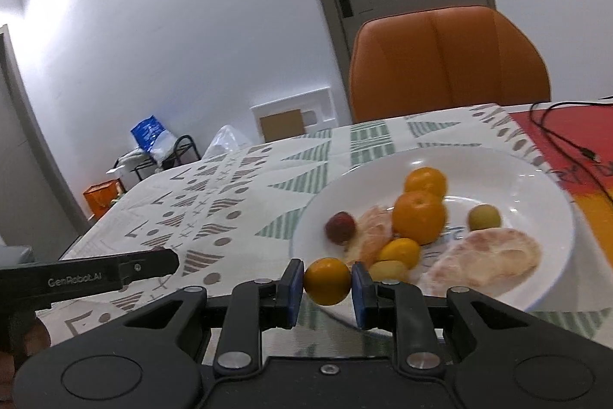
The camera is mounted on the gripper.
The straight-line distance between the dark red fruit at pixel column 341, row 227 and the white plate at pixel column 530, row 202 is 14.7cm.
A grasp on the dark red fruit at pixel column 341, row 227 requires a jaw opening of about 2.4cm.
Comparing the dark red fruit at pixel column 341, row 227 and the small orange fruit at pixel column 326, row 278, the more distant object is the dark red fruit.
